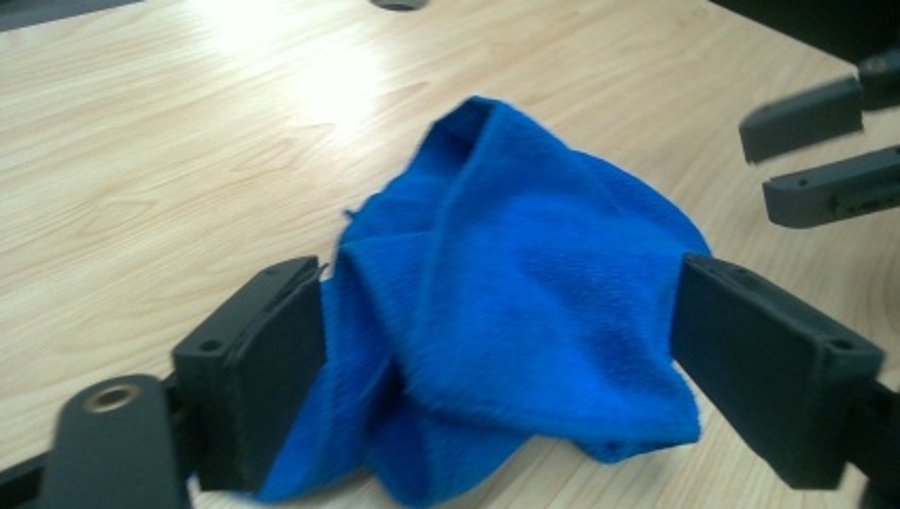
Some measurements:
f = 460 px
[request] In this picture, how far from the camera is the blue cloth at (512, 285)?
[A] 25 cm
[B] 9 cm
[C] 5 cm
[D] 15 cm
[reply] [D] 15 cm
